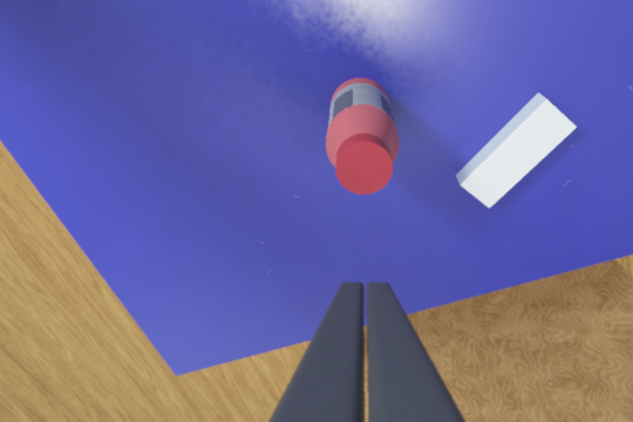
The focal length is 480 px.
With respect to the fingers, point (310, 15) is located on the left.
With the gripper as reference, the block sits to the right.
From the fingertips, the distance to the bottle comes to 121 millimeters.
